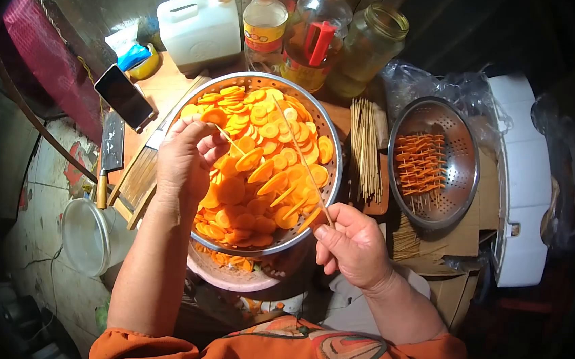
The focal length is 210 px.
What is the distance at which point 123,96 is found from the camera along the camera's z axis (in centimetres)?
72.8

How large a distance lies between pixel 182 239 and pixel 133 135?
37.3 cm

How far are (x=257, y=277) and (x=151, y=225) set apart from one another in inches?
17.05

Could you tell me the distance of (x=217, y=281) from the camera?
502 mm

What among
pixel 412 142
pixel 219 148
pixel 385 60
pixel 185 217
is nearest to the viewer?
pixel 185 217

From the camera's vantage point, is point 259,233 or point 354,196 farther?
point 354,196

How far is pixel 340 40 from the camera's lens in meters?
0.334

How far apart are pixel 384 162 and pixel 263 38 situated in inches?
15.72

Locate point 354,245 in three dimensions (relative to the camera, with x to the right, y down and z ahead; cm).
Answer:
(7.3, 7.2, 21.1)

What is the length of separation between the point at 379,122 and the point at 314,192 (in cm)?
25.3

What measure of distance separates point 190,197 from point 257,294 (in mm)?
564

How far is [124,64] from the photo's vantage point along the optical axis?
1.157 feet

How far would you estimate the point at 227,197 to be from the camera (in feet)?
1.170

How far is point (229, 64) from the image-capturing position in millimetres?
438

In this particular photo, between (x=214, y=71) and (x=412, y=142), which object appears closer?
(x=214, y=71)

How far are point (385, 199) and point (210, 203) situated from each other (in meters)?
0.402

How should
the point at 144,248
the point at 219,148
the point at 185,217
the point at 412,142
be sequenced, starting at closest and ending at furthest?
the point at 144,248, the point at 185,217, the point at 219,148, the point at 412,142

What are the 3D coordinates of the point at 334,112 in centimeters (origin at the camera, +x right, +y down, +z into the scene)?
(11.4, -16.2, 48.0)

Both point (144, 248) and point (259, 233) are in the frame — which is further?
point (259, 233)

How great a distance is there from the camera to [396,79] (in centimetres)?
54.8

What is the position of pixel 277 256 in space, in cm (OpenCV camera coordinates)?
(-2.7, 22.1, 57.3)

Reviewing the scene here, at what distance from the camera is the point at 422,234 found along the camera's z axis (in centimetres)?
69.1

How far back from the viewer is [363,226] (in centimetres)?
22.4
